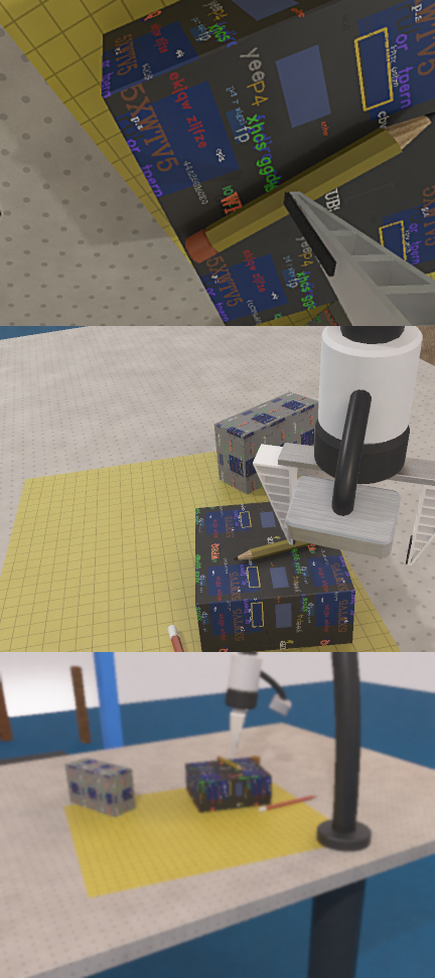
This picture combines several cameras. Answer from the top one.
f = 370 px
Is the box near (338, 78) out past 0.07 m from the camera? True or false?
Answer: True
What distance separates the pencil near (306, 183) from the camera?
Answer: 14.1 cm
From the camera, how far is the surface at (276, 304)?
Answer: 19.7 cm
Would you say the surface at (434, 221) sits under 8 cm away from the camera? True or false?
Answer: False
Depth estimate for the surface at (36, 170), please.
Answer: 18.9 cm
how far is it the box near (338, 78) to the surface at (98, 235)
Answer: 17.1 cm
